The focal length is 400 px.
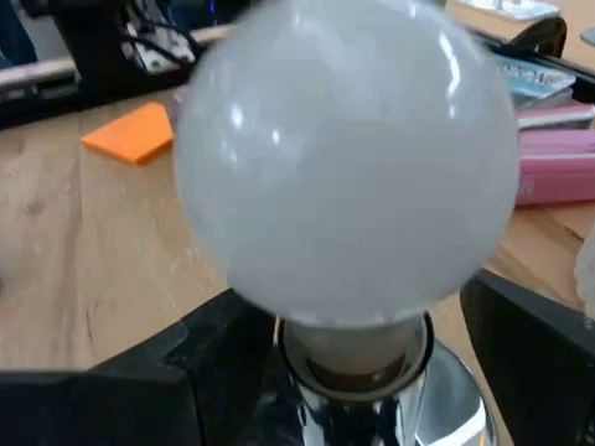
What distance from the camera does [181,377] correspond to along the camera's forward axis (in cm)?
5.8

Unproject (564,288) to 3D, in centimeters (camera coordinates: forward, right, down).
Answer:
(19.4, 13.7, 3.3)

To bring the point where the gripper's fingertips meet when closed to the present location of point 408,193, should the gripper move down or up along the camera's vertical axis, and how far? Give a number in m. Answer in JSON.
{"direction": "up", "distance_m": 0.022}

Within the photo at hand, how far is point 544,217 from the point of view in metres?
0.233

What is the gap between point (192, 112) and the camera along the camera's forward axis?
63 millimetres

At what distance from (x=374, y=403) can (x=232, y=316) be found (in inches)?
1.38

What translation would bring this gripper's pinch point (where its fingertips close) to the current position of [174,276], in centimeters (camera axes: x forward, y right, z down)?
(12.9, -9.0, 1.3)

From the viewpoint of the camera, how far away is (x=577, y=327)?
0.065 m

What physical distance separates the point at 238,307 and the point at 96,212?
0.247 meters

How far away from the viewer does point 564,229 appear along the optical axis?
0.733ft

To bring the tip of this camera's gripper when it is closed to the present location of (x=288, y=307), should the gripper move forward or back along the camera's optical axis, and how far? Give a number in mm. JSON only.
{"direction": "back", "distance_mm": 44}

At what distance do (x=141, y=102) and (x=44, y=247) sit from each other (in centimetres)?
20.7

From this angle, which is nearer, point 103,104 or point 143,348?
point 143,348

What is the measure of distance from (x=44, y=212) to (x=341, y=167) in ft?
1.008

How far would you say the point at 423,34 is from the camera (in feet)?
0.182

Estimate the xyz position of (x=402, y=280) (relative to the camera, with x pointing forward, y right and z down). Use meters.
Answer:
(0.059, 0.016, 0.009)

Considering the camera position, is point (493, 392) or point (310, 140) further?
point (493, 392)

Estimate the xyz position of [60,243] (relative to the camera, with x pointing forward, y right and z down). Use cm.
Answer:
(27.1, -15.0, 1.3)

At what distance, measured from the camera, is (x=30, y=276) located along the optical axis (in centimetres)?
25.2

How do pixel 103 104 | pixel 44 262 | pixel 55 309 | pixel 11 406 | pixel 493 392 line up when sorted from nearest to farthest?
pixel 11 406
pixel 493 392
pixel 55 309
pixel 44 262
pixel 103 104

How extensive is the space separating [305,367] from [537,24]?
43.6 cm

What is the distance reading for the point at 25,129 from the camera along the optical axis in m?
0.406

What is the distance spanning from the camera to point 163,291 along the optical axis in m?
0.229

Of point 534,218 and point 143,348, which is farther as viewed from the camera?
point 534,218

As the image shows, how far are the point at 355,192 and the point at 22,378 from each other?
0.130ft

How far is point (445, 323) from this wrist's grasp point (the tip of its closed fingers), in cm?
10.1

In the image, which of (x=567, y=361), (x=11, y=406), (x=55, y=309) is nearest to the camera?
(x=11, y=406)
